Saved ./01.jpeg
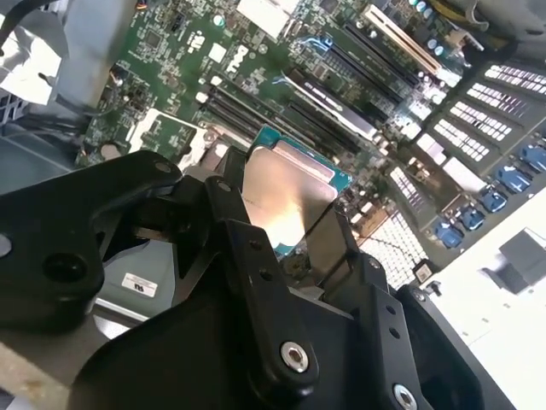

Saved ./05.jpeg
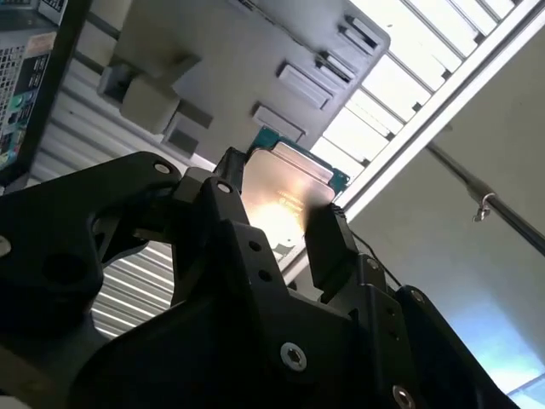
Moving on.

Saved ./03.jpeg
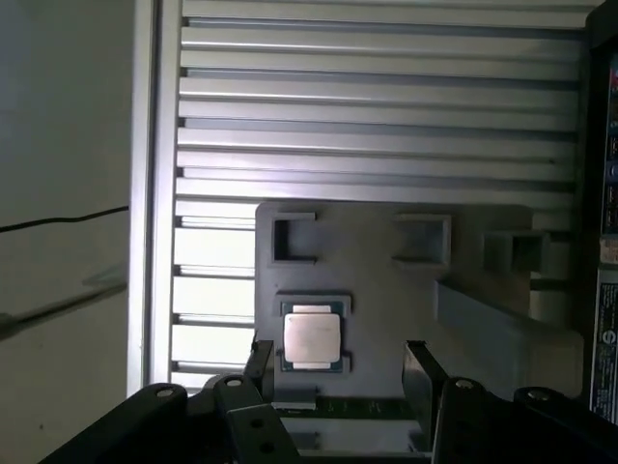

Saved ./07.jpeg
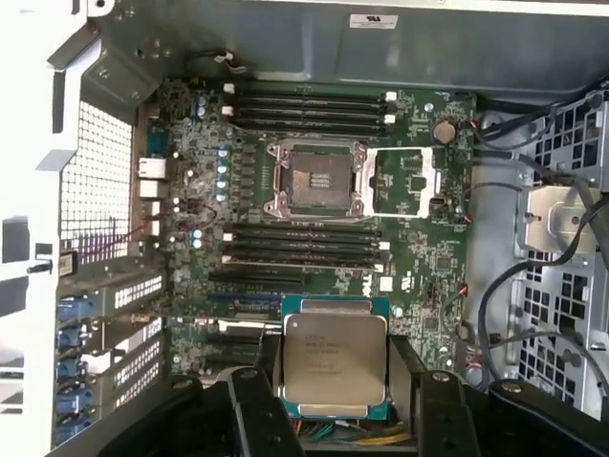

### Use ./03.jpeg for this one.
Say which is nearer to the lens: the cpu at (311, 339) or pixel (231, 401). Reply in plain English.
Out of the cpu at (311, 339) and pixel (231, 401), closest to the camera is pixel (231, 401).

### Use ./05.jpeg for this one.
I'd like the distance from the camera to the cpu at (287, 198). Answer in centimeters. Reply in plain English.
Measured from the camera, the cpu at (287, 198) is 14.7 cm away.

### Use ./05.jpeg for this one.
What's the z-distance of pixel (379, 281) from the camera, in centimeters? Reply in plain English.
From the lens, pixel (379, 281) is about 11.0 cm away.

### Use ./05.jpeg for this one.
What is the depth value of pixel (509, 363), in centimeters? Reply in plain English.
The distance from the camera to pixel (509, 363) is 201.7 cm.

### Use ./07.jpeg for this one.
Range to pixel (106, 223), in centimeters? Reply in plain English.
The estimated depth of pixel (106, 223) from the camera is 28.9 cm.

